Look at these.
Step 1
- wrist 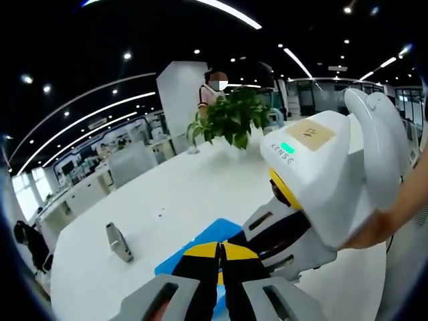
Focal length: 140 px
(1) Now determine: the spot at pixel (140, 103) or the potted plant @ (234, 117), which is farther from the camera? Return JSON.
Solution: {"answer": "spot at pixel (140, 103)"}
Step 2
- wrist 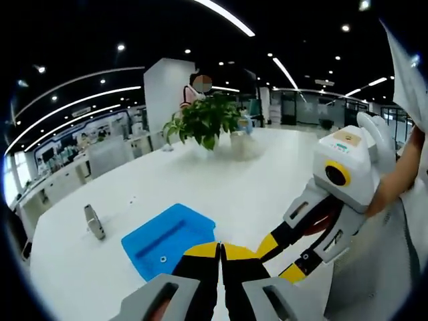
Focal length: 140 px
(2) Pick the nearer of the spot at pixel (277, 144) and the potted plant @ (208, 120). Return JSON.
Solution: {"answer": "potted plant @ (208, 120)"}
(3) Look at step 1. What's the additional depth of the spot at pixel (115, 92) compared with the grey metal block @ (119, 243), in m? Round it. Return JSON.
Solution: {"answer_m": 2.6}
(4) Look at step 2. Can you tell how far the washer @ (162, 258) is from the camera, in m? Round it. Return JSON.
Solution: {"answer_m": 0.2}
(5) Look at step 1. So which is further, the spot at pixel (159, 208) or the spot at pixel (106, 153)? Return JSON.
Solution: {"answer": "spot at pixel (106, 153)"}
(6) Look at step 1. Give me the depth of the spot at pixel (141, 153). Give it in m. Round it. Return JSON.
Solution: {"answer_m": 1.3}
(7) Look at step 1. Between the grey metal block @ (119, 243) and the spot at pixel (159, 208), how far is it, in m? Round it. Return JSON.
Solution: {"answer_m": 0.2}
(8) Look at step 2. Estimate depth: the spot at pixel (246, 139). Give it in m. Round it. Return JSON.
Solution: {"answer_m": 0.6}
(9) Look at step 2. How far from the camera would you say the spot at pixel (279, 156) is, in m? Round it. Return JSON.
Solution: {"answer_m": 0.7}
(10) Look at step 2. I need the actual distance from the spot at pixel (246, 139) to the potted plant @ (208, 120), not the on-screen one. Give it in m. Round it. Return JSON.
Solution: {"answer_m": 0.2}
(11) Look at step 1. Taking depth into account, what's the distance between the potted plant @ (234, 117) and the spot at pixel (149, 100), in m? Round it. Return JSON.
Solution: {"answer_m": 5.0}
